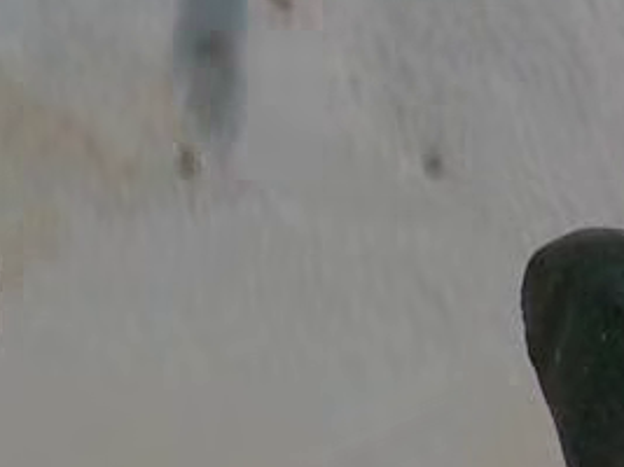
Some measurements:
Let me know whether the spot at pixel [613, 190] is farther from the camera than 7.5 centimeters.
Yes
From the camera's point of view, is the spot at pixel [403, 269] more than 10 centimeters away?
Yes
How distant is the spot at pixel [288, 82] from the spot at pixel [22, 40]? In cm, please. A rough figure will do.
6 centimeters
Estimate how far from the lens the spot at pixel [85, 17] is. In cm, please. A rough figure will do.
21 centimeters
